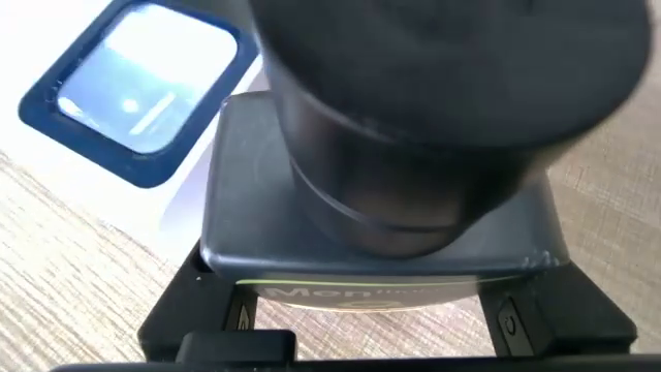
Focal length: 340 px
Prompt: How far is the point at x=184, y=202 to the point at x=627, y=158, in m?
Response: 0.243 metres.

Prompt: If you stretched a string from the point at x=67, y=133 straight to the point at x=94, y=54, how long would it be, in m?
Response: 0.043 metres.

Prompt: Find the distance between the point at x=129, y=132 and the camera. Report lengths in m.
Response: 0.135 metres.

Prompt: Determine whether the point at x=94, y=54 or the point at x=627, y=158 is closer to the camera.
Response: The point at x=94, y=54.

Prompt: In this image, which is closer: the point at x=216, y=287 or the point at x=184, y=202?
Response: The point at x=216, y=287.

Prompt: Any idea how far the point at x=216, y=287 is from the point at x=12, y=332, in m?
Response: 0.156 metres.

Prompt: What is the distance between the camera and the point at x=12, y=332, in m?
Response: 0.159 metres.

Prompt: Is the point at x=67, y=133 more distant from the camera than 0.08 metres?
Response: Yes.

